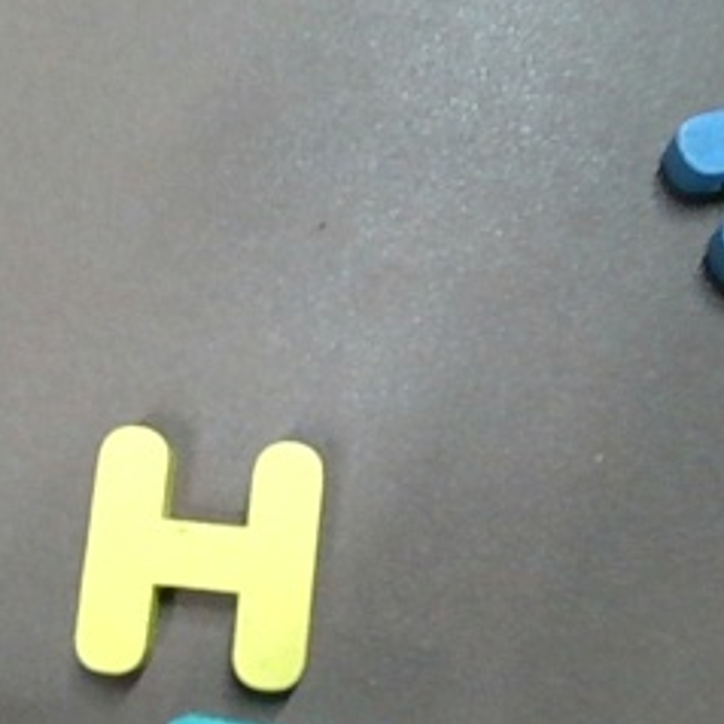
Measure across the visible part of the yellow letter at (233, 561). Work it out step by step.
True size: about 2.9 cm
Endpoints: (87, 547), (314, 570)
Size in the image = sqrt((314 - 87)^2 + (570 - 547)^2) = 228 px
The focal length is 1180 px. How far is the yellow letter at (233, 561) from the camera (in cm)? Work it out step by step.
Distance = focal length * true size / size in the image = 1180 * 2.9 / 228 = 15.0 cm
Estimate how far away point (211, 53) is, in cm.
17.2
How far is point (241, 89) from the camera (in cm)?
17.1
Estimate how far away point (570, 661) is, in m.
0.156
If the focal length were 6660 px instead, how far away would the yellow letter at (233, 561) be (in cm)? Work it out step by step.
Distance = focal length * true size / size in the image = 6660 * 2.9 / 228 = 84.7 cm
